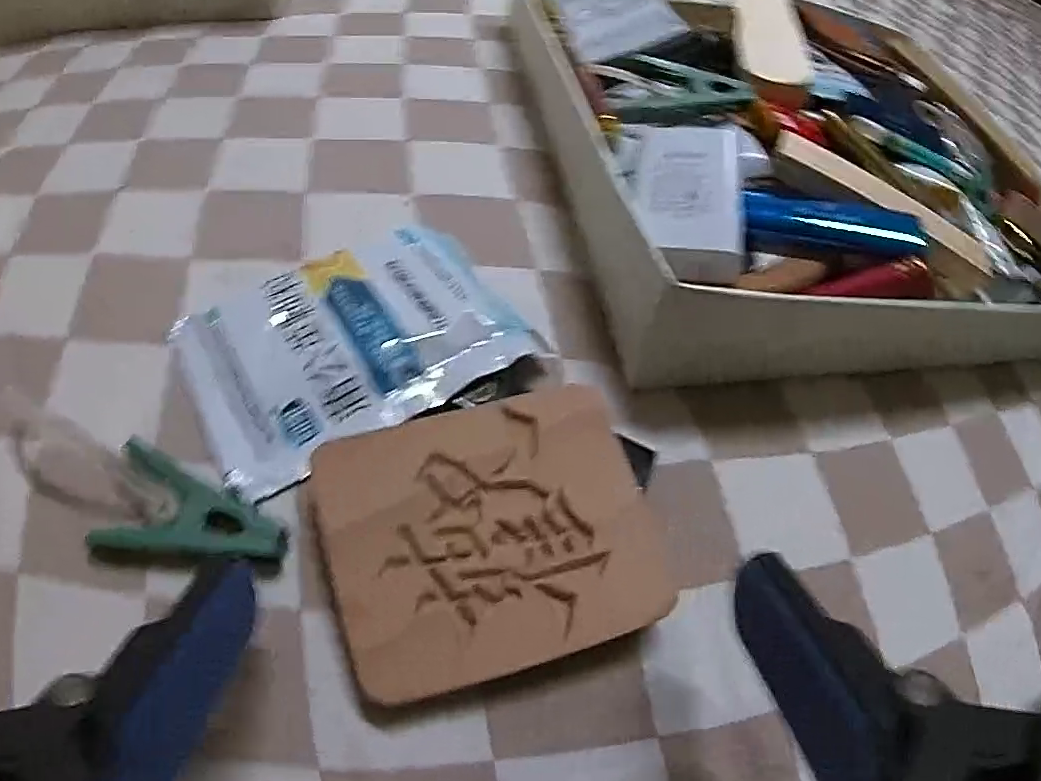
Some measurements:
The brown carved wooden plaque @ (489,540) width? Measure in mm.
Close to 76mm.
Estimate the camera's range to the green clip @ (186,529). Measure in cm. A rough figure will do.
About 13cm.
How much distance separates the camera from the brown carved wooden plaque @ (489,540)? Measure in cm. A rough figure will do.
About 13cm from the camera.
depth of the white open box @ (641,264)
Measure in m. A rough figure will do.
It's 0.16m away.
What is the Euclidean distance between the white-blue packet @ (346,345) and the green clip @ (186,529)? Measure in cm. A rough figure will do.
They're about 7cm apart.
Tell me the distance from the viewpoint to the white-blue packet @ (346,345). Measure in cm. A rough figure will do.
17cm, roughly.
